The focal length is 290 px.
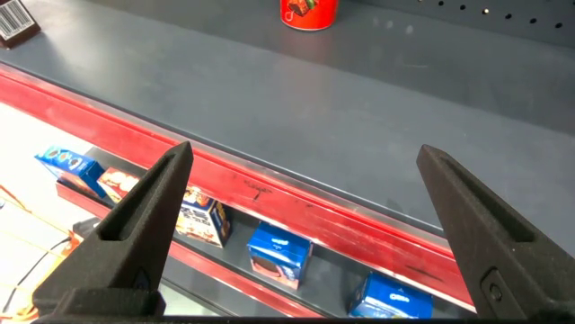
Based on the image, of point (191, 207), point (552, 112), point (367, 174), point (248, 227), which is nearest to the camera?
point (367, 174)

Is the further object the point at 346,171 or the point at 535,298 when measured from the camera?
the point at 346,171

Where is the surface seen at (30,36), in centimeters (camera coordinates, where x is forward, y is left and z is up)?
(34.8, 29.8, 14.9)

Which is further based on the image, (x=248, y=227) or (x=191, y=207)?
(x=248, y=227)

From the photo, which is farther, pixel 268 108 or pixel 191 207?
pixel 191 207

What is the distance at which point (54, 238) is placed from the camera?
3.857 ft

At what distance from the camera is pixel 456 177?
10.1 cm

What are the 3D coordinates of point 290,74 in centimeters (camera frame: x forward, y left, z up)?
(32.7, -0.8, 9.8)

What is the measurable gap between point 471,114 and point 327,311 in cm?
40.5

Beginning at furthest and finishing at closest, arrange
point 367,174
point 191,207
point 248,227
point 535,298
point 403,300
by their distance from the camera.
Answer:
point 248,227, point 191,207, point 403,300, point 367,174, point 535,298

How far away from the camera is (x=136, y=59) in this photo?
33.1cm

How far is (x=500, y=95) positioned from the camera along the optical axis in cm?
32.4

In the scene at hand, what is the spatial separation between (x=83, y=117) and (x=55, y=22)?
15.9 cm

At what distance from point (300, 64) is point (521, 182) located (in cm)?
24.6

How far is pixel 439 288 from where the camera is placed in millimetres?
249

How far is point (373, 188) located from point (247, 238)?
0.421m

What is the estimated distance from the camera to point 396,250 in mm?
248

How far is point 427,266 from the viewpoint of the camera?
0.244 meters

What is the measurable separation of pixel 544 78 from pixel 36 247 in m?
1.571

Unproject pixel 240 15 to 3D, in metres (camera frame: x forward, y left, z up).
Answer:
(0.396, 0.058, 0.198)

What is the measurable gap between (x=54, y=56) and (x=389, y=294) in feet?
1.705

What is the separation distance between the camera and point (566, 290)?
6.5 cm

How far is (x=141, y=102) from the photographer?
11.52 inches
